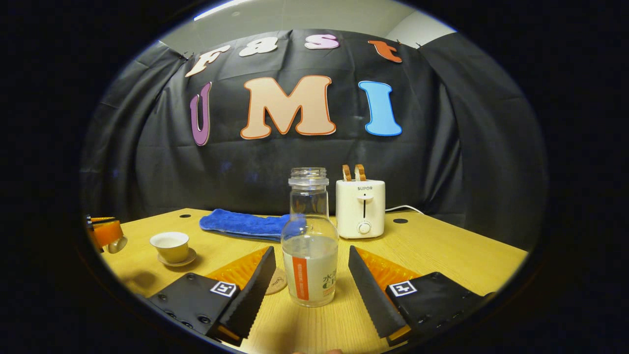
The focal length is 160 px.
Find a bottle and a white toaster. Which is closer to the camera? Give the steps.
Bottle: at (310, 265), depth: about 13.8 cm
White toaster: at (360, 209), depth: about 38.6 cm
Compare the depths: 13.8 < 38.6
Answer: bottle
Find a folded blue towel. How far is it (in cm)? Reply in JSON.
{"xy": [240, 223], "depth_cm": 41.0}
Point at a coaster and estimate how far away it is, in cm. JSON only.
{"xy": [278, 283], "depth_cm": 20.4}
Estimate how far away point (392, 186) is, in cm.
61.8
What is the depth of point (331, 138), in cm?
59.9
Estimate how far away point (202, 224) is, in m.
0.399
